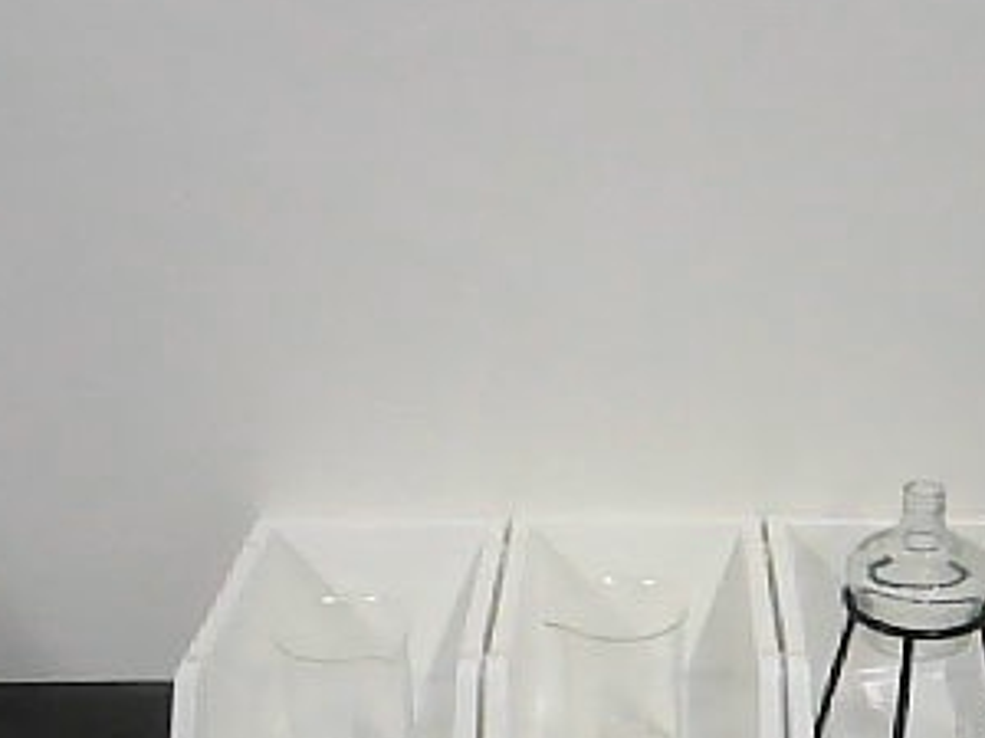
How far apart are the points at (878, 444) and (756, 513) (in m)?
0.086
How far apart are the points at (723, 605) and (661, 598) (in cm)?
4.0
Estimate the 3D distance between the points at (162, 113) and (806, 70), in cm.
36.0
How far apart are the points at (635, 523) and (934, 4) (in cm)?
34.8
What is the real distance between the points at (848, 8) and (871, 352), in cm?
19.7
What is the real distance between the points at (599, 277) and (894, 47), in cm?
21.1
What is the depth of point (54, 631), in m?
1.037
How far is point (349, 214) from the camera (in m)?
0.923
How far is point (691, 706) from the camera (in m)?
0.994
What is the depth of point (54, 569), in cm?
101.6
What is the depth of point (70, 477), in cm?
99.2
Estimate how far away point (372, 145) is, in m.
0.910
